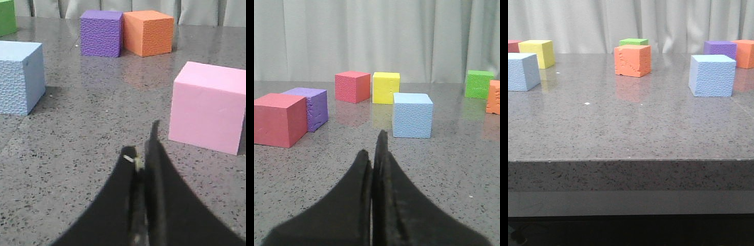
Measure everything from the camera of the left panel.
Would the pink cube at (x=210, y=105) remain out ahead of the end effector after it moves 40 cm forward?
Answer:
no
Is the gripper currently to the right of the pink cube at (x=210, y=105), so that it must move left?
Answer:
no
